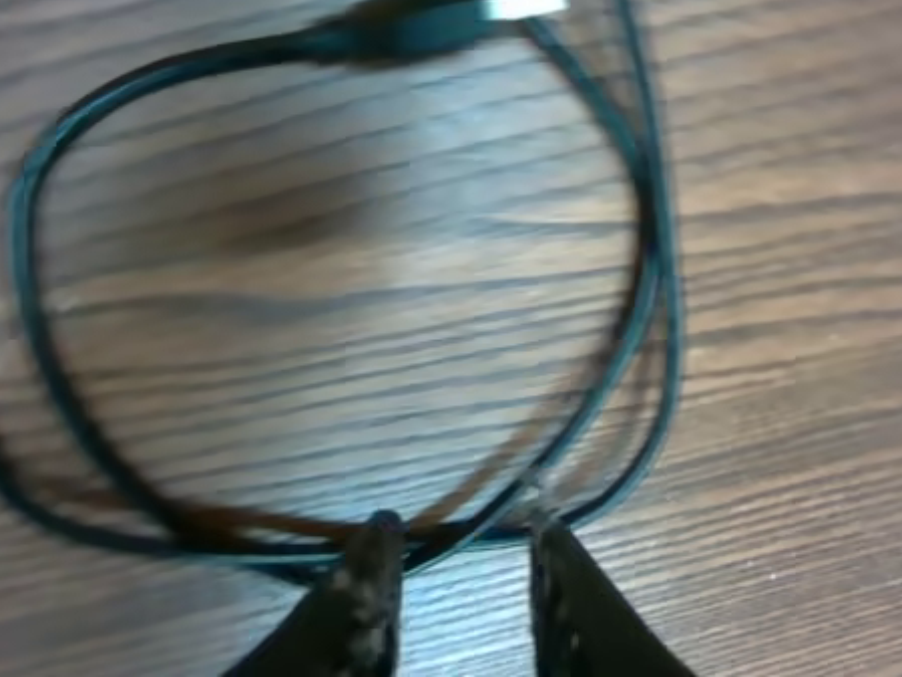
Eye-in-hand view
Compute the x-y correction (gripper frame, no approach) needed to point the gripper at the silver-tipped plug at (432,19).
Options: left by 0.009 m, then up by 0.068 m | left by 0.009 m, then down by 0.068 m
left by 0.009 m, then up by 0.068 m
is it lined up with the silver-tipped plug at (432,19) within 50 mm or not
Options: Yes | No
No
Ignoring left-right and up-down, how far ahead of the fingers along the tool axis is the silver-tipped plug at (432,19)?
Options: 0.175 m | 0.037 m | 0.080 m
0.080 m
